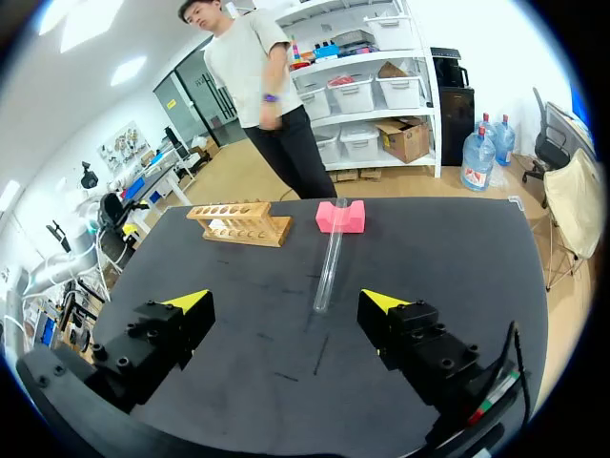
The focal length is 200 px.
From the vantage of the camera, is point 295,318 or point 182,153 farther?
point 182,153

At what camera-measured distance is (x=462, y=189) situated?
1.097 m

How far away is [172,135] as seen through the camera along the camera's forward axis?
10.801 feet

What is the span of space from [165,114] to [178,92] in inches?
36.94

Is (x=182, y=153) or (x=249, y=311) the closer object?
(x=249, y=311)

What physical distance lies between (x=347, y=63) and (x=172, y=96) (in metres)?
4.531

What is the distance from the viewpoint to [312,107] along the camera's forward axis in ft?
4.271

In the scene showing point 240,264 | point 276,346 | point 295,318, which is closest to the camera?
point 276,346

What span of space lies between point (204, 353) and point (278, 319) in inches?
6.04

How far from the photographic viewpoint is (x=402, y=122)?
122.3cm

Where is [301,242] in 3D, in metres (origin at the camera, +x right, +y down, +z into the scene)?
(0.017, 0.038, 0.372)

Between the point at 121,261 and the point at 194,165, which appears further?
the point at 194,165

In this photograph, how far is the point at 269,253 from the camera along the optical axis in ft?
1.256

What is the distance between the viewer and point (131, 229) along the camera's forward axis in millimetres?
418

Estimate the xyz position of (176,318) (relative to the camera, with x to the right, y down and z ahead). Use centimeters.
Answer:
(-4.6, 3.8, 6.4)

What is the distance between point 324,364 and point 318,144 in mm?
1584

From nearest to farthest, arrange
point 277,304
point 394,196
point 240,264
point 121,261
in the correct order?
point 277,304
point 240,264
point 394,196
point 121,261

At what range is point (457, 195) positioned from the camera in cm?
108.8

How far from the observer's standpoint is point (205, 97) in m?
3.295

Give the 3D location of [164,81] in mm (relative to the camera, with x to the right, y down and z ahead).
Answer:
(-3024, -3334, 3151)

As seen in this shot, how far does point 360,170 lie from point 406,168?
1.367 ft

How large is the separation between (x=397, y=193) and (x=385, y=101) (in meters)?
0.675

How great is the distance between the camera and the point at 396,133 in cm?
115.5
